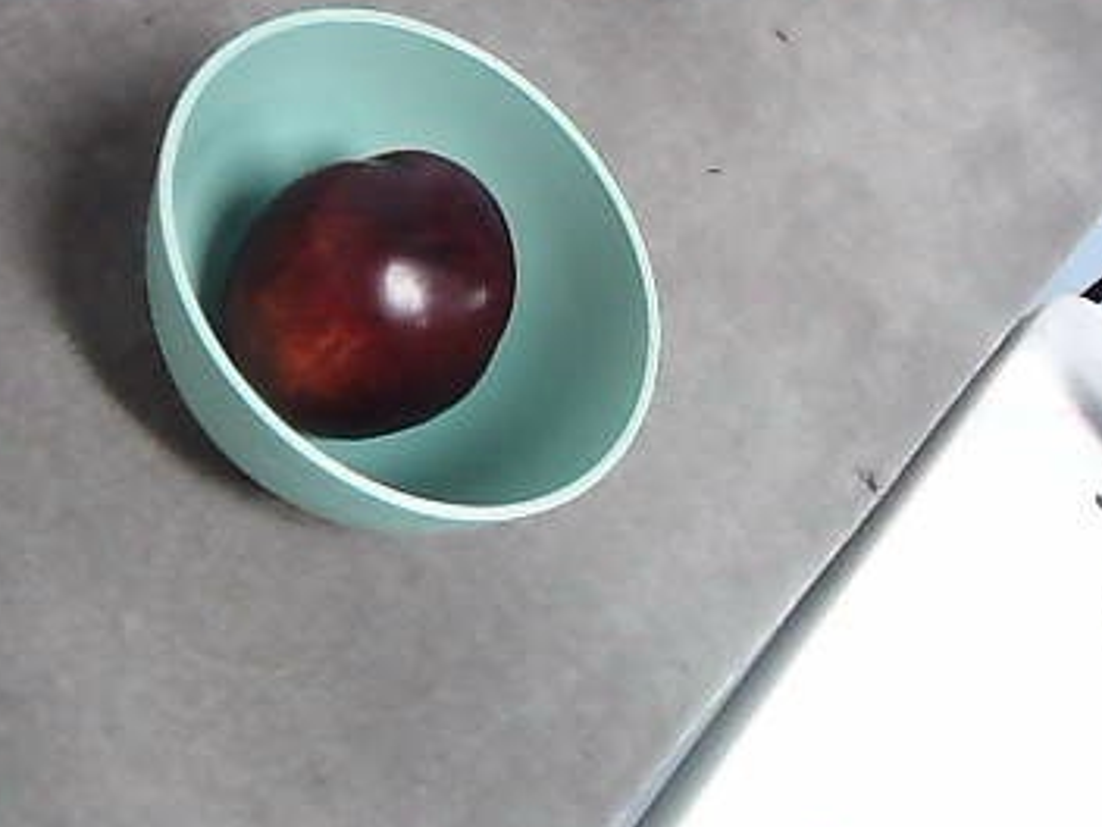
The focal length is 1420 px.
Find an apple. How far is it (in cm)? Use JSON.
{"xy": [370, 286], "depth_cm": 29.5}
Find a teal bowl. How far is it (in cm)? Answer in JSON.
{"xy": [308, 92], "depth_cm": 33.0}
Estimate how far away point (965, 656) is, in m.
0.424
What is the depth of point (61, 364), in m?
0.316
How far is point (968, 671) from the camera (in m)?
0.422
